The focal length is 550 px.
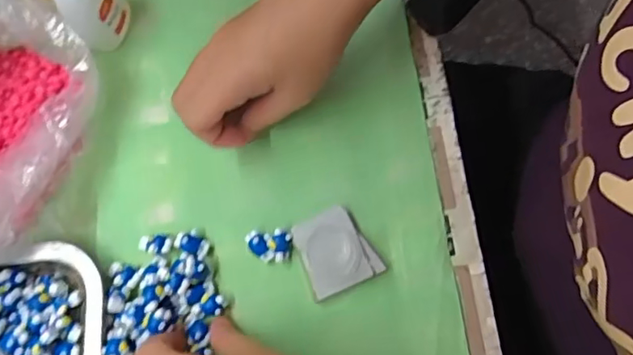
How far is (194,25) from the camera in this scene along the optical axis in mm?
407

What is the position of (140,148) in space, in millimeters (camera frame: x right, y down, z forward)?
(-124, -21, 386)

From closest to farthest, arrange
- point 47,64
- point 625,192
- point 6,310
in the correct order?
point 625,192
point 6,310
point 47,64

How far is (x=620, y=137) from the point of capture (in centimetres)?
23.2

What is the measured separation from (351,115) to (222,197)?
10.4cm

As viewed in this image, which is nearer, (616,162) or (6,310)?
(616,162)

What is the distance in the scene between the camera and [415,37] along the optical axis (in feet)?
1.281

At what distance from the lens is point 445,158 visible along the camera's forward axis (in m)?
0.370

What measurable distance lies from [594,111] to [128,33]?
31.5cm

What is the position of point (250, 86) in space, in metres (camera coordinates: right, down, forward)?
(-0.038, -0.052, 0.316)

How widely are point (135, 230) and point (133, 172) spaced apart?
0.041 metres

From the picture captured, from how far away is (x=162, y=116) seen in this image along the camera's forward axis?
1.274ft

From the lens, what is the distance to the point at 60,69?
387 mm

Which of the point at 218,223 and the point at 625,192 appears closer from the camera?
the point at 625,192

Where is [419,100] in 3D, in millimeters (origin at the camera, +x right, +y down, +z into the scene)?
(72, -54, 381)

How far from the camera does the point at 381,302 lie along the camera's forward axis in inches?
13.96

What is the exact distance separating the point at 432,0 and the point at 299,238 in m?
0.183

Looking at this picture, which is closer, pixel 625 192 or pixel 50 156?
pixel 625 192

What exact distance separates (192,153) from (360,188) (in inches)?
4.67

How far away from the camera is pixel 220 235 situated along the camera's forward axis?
36.7 centimetres

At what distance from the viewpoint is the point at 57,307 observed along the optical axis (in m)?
0.346

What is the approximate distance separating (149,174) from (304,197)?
110mm

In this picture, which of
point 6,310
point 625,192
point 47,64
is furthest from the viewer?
point 47,64
